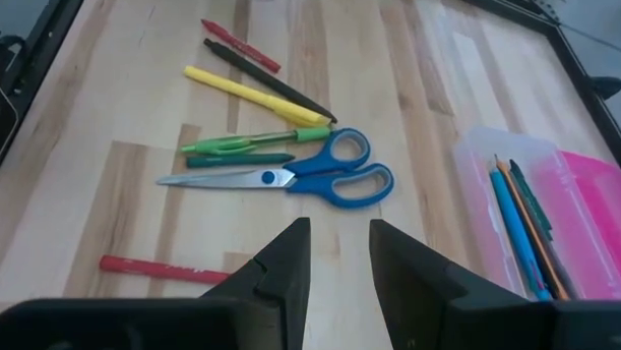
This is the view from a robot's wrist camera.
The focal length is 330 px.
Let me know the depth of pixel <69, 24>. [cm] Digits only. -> 26.7
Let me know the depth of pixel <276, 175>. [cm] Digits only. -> 26.6
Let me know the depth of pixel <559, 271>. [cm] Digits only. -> 32.3
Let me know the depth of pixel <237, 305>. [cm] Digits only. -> 3.5
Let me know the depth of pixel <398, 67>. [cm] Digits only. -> 41.0
